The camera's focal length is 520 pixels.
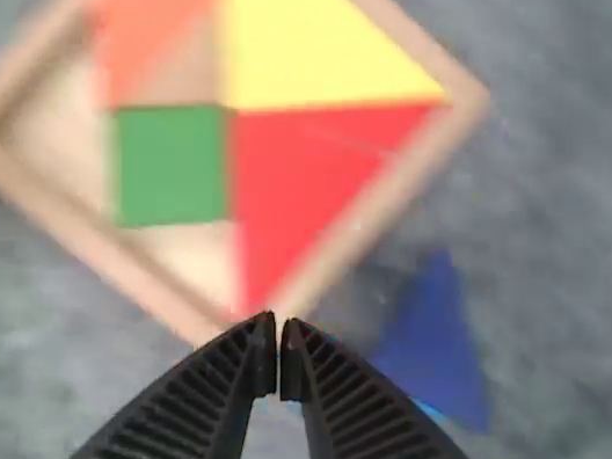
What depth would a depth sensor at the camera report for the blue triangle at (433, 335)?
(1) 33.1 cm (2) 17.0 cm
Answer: 2
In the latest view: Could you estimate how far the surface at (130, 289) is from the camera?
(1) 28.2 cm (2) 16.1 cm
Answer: 2
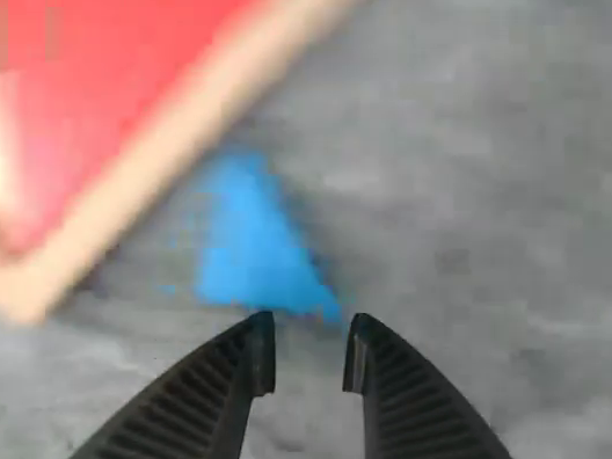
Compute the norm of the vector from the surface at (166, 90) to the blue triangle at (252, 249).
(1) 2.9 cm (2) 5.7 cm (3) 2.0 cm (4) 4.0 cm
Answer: 4
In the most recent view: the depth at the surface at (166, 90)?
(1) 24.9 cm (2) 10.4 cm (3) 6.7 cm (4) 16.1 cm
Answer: 2
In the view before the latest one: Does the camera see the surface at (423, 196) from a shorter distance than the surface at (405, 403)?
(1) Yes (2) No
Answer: 2
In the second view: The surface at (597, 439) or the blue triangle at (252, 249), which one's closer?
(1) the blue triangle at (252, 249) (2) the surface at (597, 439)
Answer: 1
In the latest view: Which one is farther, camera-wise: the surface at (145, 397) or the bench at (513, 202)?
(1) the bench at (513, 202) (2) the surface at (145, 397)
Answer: 1
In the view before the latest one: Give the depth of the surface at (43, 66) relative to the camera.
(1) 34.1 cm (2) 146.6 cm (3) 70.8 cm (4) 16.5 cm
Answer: 4
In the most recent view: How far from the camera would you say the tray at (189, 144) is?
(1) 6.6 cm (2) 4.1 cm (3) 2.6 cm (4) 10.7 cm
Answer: 4
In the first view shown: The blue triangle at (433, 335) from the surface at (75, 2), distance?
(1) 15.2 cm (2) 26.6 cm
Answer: 1
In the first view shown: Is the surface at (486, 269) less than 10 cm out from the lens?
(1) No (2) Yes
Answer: 1
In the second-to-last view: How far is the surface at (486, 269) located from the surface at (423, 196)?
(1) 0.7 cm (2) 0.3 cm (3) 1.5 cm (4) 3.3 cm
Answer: 4
